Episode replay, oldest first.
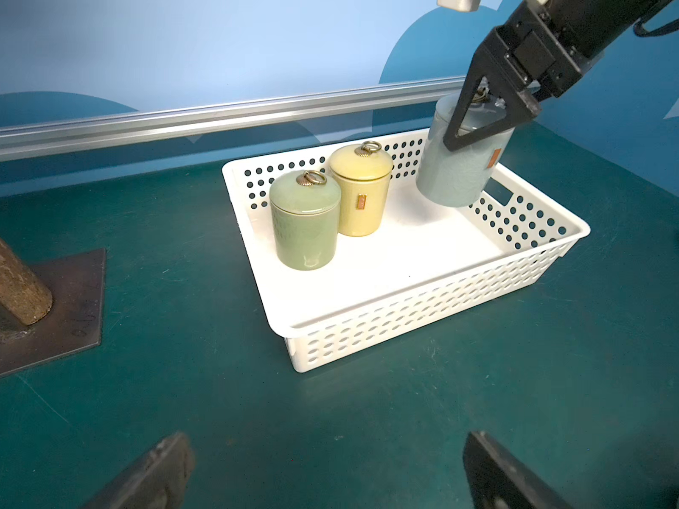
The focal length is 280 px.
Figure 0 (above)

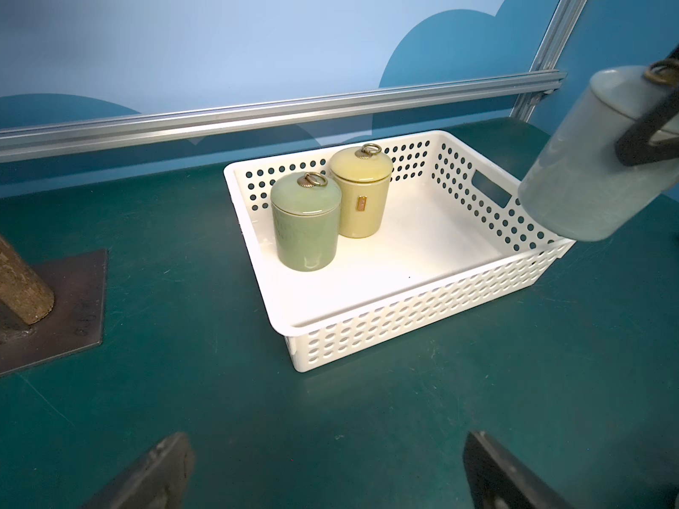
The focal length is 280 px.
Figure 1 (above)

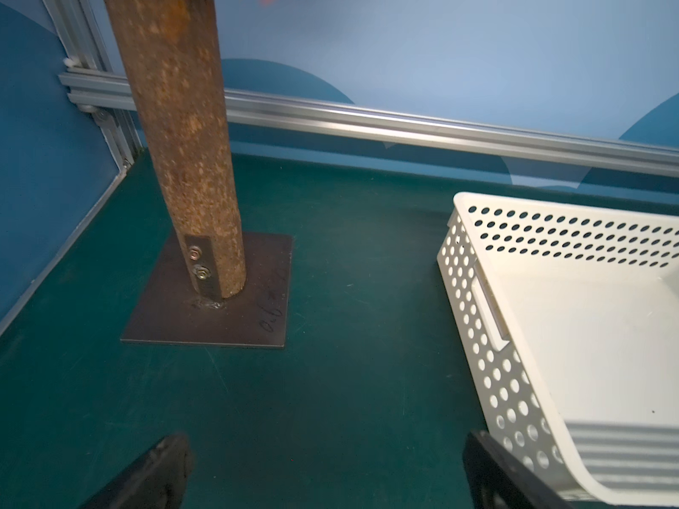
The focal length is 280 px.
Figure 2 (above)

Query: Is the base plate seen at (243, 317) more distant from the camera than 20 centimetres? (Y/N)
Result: Y
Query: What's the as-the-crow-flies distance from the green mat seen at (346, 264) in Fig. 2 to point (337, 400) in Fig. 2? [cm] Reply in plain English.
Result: They're about 14 centimetres apart.
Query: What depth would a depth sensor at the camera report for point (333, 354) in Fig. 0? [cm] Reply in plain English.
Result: 26 centimetres from the camera.
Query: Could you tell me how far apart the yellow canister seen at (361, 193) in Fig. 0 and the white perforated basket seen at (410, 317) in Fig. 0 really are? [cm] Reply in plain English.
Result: 15 centimetres or so.
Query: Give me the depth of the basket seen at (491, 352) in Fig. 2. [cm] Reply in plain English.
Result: Close to 22 centimetres.
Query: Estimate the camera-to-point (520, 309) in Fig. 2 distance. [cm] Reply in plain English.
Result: 31 centimetres or so.
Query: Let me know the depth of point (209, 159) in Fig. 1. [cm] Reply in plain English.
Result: Estimated at 52 centimetres.
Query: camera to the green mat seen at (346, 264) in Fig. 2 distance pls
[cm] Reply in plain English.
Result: About 32 centimetres.
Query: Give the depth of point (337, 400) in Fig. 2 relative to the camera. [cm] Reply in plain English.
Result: It's 22 centimetres away.
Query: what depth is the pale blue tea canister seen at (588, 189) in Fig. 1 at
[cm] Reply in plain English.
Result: Estimated at 21 centimetres.
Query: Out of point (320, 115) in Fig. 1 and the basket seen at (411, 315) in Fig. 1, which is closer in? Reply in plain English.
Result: The basket seen at (411, 315) in Fig. 1 is nearer the lens.
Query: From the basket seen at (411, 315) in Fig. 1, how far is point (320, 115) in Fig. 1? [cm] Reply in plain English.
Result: About 39 centimetres apart.
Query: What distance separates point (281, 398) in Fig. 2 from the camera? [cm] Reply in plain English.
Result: It's 22 centimetres away.
